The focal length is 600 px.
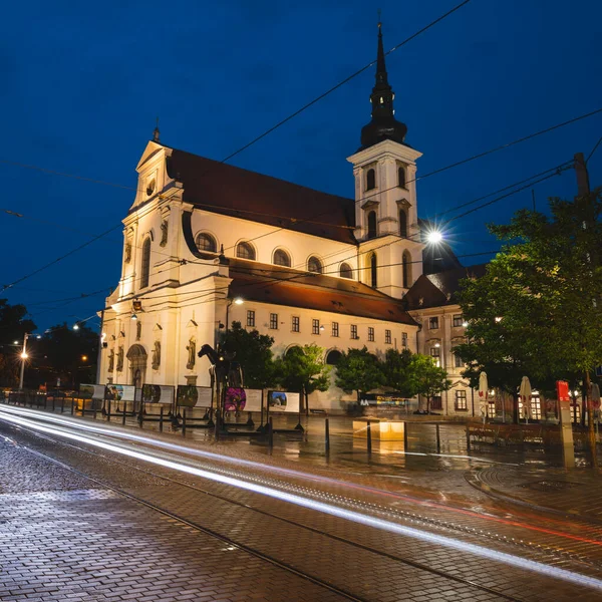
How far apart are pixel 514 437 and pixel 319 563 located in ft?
51.1

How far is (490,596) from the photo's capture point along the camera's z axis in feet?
16.8

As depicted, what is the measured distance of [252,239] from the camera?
49.9 m

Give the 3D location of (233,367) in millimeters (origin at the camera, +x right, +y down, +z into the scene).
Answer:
(-2676, 2637, 23641)

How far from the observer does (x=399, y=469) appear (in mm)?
13969

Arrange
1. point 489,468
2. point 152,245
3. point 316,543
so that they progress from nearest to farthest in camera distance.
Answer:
point 316,543
point 489,468
point 152,245

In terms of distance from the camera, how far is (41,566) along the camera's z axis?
18.3 ft

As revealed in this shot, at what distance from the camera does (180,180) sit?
49.5 m

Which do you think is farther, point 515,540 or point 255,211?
point 255,211

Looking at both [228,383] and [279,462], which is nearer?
[279,462]

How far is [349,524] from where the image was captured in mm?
7902

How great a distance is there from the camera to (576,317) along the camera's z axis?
15742mm

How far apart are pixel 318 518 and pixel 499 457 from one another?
9999 millimetres

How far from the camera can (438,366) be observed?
172ft

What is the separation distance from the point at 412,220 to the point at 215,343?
1132 inches

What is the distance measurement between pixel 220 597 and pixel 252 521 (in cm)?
309

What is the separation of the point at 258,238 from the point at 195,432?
29145 mm

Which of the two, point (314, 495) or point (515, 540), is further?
point (314, 495)

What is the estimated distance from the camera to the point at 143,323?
164 ft

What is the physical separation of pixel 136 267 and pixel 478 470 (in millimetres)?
43860

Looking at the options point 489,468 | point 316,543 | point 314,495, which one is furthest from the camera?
point 489,468

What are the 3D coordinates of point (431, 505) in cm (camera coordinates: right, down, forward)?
(207, 323, 948)

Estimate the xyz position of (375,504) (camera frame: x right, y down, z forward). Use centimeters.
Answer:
(117, 319, 939)
